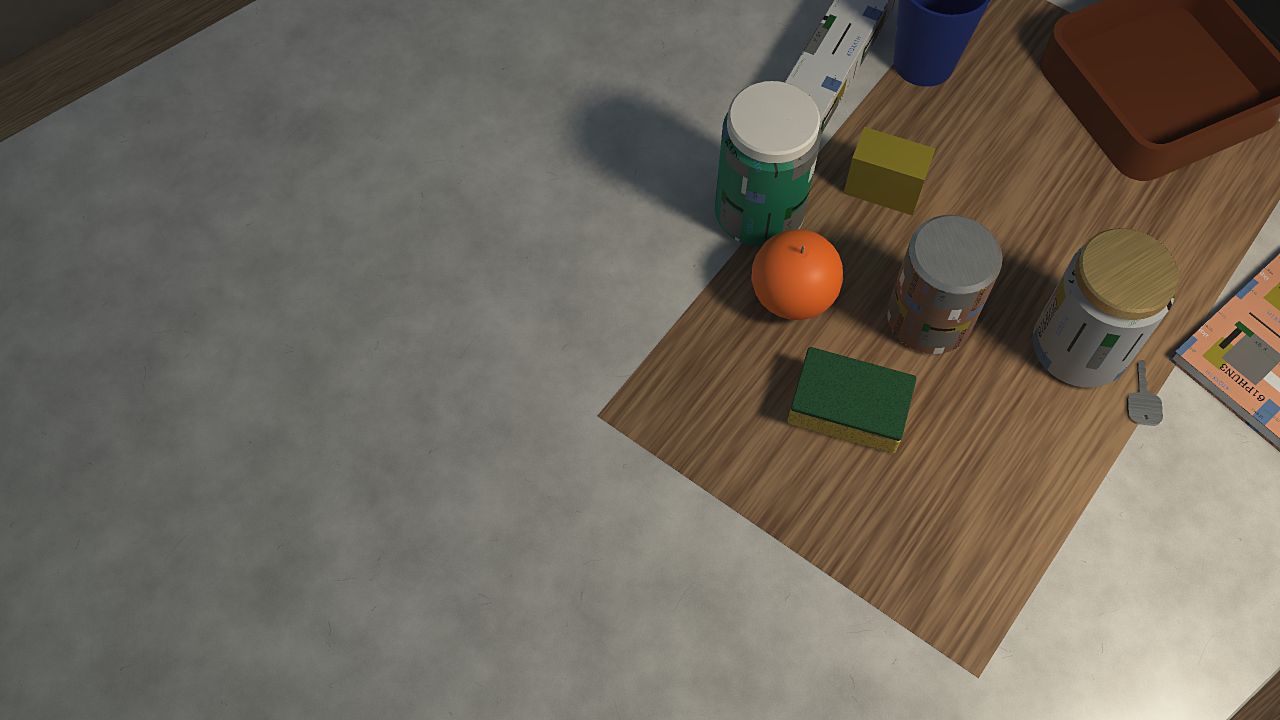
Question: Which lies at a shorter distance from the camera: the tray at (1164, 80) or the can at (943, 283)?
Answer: The can.

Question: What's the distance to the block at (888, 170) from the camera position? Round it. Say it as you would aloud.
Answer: Forty-five inches.

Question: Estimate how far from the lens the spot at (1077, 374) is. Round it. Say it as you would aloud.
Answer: Forty-three inches.

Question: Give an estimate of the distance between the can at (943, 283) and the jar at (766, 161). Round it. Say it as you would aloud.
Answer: Seven inches.

